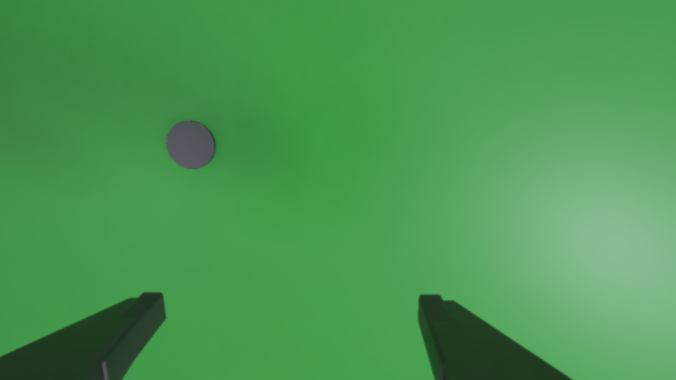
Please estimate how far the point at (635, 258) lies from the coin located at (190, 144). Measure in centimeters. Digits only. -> 19.8
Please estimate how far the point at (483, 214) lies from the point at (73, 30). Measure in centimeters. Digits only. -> 18.3
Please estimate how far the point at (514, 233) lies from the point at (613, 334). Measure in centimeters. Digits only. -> 7.1
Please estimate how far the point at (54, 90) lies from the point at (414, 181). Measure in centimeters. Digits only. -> 15.3
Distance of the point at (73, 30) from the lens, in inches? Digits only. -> 6.4
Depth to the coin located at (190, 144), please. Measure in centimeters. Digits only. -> 17.1
